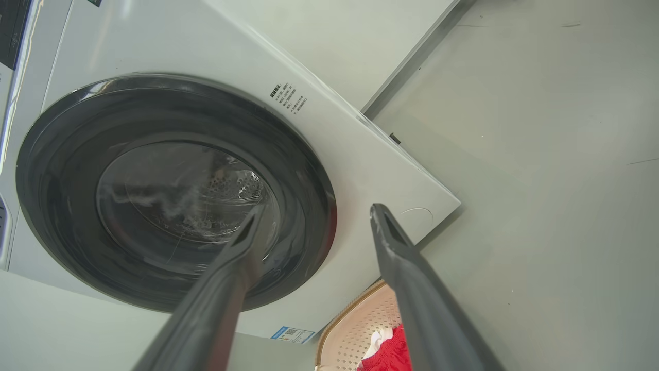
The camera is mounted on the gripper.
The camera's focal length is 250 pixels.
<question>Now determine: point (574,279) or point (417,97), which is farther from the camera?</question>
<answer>point (417,97)</answer>
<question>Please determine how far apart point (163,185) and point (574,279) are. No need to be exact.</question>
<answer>about 66 centimeters</answer>
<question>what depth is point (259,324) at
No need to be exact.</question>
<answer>about 64 centimeters</answer>
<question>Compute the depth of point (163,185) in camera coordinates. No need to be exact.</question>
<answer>about 43 centimeters</answer>
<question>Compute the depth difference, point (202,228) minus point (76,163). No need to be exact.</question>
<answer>about 17 centimeters</answer>
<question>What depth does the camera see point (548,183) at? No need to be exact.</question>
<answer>about 45 centimeters</answer>
